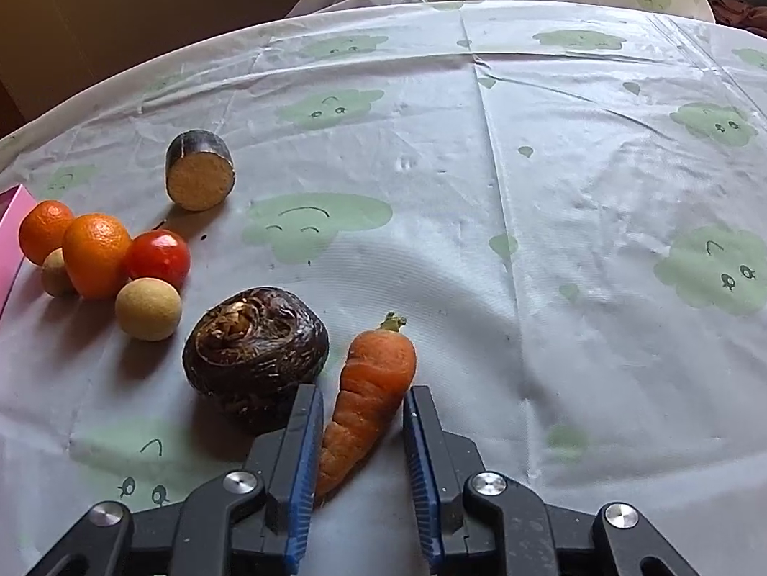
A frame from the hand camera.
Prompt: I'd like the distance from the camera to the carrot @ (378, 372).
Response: 12.1cm

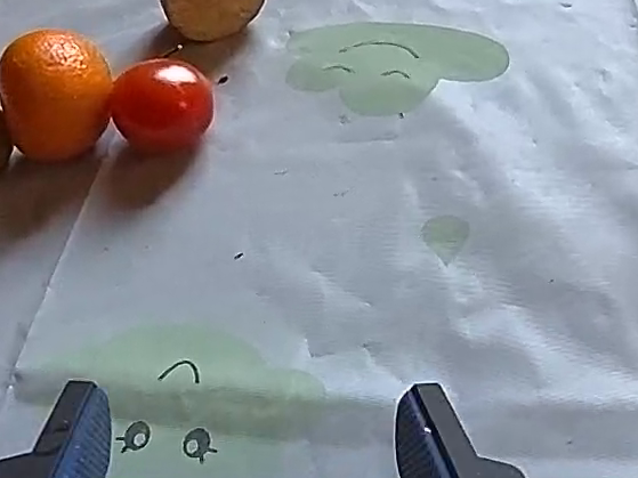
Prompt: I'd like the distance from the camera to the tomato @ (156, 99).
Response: 19.5cm

